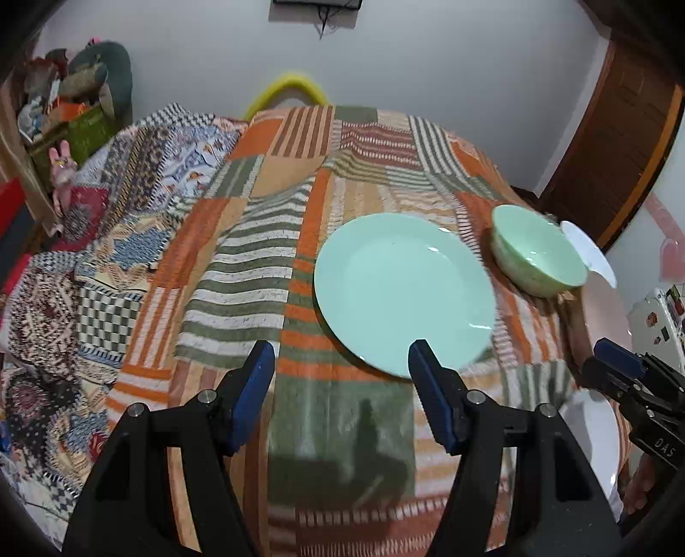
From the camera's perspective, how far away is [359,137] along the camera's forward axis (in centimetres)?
51.8

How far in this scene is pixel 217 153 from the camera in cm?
50.9

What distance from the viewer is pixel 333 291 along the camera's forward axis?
22.5 centimetres

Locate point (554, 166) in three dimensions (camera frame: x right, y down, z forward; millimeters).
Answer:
(1791, -938, 1543)

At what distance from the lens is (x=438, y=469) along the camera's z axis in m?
0.152

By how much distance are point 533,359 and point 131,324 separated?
21.04 inches

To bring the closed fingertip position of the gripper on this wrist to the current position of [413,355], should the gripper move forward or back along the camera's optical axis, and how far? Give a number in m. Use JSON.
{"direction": "back", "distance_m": 0.025}

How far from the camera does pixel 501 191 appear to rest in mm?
528

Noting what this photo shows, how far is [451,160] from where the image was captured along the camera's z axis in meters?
0.524

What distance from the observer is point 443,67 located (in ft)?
3.340

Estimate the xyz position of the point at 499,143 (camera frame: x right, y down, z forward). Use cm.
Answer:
(110.1, -94.2, 144.6)

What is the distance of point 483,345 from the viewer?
0.679 ft

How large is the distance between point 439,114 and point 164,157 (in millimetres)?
1436

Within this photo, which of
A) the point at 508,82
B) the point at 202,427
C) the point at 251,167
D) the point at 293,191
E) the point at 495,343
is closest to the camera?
the point at 202,427

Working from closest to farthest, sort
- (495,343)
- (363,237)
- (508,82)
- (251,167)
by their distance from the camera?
1. (495,343)
2. (363,237)
3. (251,167)
4. (508,82)

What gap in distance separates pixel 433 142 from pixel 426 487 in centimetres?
65.5

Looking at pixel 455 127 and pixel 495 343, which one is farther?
pixel 455 127

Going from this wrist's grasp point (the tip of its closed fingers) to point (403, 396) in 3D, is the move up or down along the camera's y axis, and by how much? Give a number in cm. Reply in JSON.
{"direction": "down", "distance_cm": 5.8}

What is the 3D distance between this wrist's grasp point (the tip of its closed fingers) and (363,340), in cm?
7.3

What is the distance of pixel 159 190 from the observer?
49.1 centimetres

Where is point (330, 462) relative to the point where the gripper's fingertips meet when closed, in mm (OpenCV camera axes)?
(-9, 93, 18)

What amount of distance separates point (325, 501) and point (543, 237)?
0.380 meters

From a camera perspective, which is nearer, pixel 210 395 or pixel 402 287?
pixel 210 395

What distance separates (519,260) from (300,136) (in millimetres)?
490

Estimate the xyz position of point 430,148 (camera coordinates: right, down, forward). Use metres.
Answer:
(0.201, -0.297, 0.537)

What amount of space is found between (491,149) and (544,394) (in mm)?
1863
